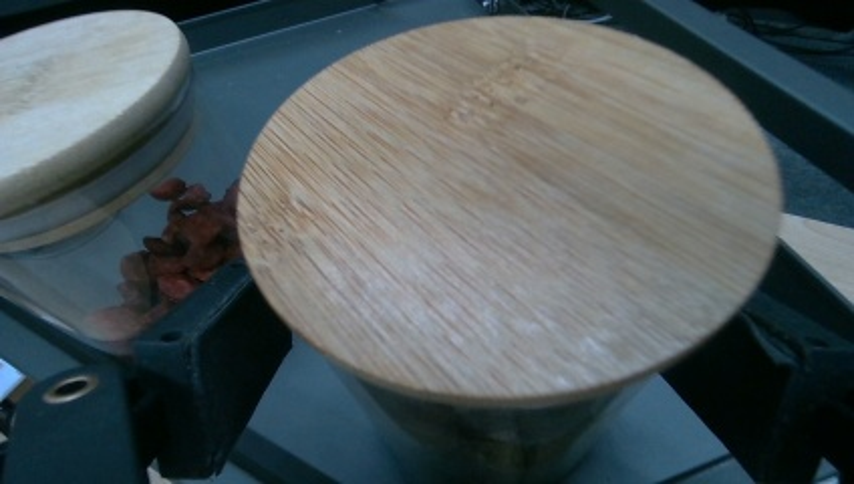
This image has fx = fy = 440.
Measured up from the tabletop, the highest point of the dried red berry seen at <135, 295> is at 4.8 centimetres.
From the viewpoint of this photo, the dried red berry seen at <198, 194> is 10.2 centimetres away.
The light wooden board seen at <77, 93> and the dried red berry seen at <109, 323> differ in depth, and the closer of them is the light wooden board.
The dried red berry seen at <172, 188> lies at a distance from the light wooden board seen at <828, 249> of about 36.3 centimetres.
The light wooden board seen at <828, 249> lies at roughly 27.8 centimetres from the camera.
